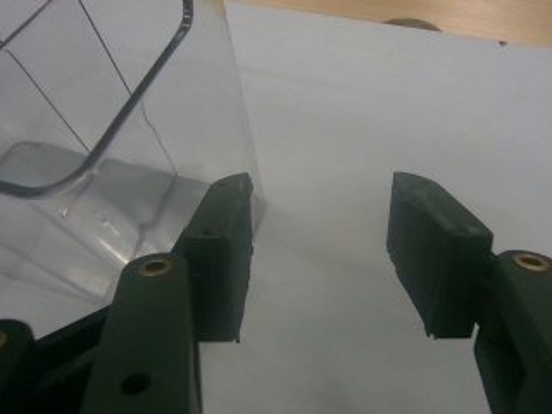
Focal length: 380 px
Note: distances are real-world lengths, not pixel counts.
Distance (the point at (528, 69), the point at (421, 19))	8.4 centimetres
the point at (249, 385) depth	11.9 centimetres
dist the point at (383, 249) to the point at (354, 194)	2.7 centimetres
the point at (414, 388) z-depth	11.4 centimetres
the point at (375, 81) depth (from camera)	18.9 centimetres
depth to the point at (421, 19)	24.1 centimetres
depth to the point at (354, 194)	15.4 centimetres
